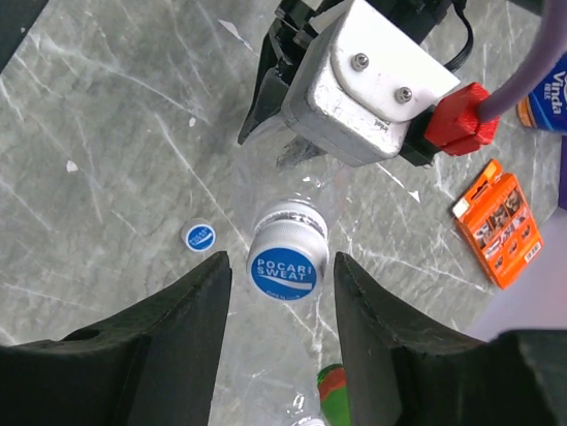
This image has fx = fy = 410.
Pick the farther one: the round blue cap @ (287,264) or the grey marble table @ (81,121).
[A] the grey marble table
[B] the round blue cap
A
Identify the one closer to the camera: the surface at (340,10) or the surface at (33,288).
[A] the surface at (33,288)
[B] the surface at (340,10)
B
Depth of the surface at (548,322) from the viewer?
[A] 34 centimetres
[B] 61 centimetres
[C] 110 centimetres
B
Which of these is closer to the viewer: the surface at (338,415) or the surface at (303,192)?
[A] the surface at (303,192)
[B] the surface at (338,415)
A
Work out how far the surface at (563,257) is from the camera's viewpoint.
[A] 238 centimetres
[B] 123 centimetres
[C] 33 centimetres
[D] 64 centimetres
D
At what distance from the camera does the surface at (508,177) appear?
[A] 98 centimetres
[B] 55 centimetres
B
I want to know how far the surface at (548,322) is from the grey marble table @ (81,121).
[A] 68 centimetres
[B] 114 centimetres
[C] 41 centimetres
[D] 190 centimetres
A
